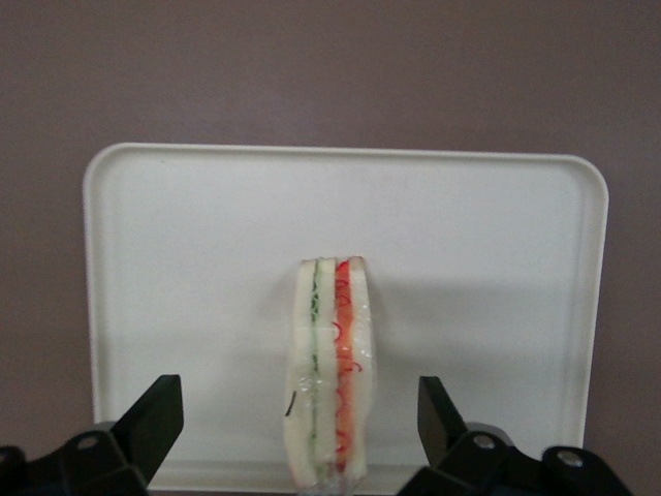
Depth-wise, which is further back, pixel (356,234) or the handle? I don't see the handle anywhere in the frame.
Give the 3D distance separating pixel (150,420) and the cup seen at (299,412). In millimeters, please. The camera can't see the cup from here.
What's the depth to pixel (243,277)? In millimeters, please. I'd estimate 299mm.
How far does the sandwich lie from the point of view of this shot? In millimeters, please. The sandwich sits about 235mm away.
